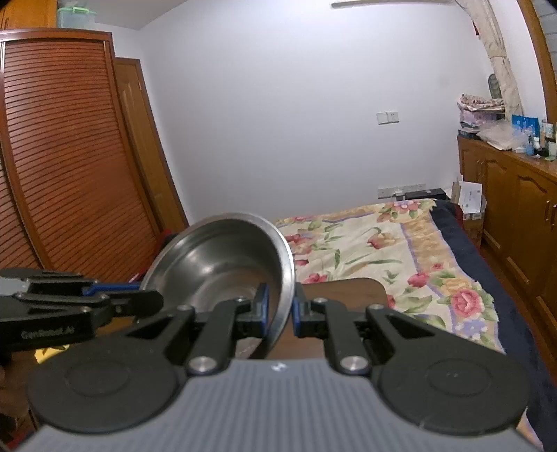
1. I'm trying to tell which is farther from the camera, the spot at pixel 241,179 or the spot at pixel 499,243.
the spot at pixel 241,179
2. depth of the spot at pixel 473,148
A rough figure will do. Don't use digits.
one hundred thirty-seven centimetres
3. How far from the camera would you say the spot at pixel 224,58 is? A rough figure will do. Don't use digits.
one hundred seventy-one centimetres
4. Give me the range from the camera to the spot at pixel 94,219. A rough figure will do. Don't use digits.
ninety-one centimetres
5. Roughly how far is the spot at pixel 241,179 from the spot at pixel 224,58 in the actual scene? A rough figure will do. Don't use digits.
one hundred six centimetres
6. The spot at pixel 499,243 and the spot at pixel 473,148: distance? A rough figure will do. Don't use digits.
sixty-eight centimetres
